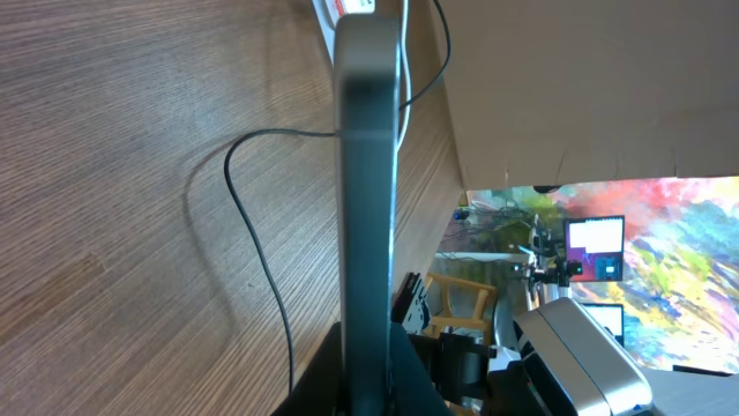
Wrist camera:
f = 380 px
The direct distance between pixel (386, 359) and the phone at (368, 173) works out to 0.036 m.
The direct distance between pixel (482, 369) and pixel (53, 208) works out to 0.469 m.
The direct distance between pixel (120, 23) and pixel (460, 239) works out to 2.292 m.
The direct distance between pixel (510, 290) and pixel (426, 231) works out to 1.392 m.
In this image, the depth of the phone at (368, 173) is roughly 0.054 m.
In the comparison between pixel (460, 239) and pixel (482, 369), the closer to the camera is pixel (482, 369).
